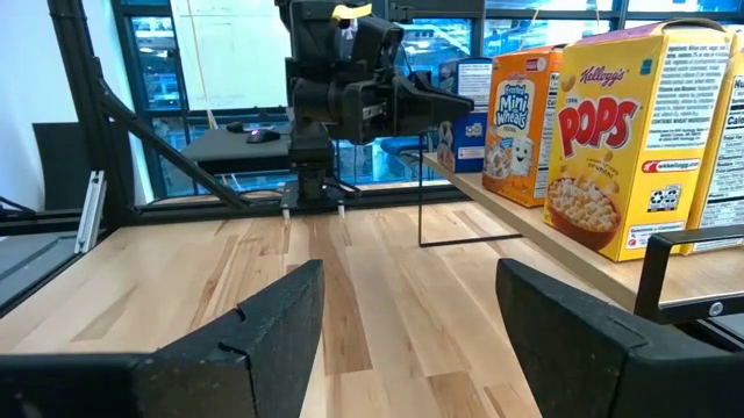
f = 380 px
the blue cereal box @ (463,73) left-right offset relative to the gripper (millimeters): 78 right
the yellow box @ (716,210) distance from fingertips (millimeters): 190
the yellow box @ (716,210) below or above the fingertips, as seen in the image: above
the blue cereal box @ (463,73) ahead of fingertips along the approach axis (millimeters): 332
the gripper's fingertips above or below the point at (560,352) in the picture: above
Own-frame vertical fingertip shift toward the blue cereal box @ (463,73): up
